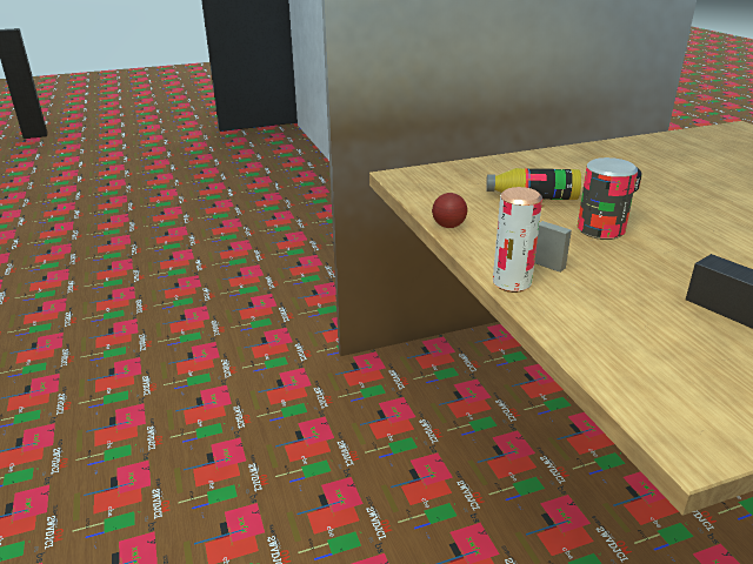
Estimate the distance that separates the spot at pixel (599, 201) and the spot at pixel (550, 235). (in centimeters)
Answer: 13.0
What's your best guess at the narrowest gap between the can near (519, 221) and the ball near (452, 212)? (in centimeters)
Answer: 14.4
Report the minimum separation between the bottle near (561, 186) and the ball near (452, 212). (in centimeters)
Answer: 10.4
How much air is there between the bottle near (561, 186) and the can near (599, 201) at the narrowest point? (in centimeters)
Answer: 6.6
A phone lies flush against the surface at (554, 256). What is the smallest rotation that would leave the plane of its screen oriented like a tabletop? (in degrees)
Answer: 90
